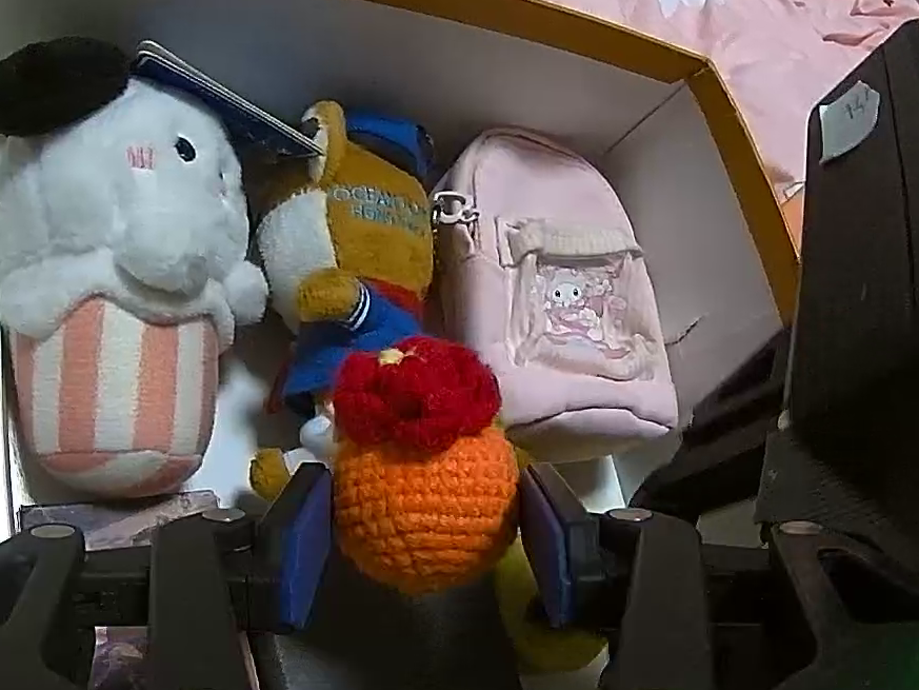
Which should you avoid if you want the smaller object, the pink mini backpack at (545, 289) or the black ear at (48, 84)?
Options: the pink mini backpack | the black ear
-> the pink mini backpack
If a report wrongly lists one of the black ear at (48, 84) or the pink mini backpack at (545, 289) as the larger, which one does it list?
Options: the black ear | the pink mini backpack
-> the black ear
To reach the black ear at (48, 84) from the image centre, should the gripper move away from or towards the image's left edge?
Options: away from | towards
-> towards
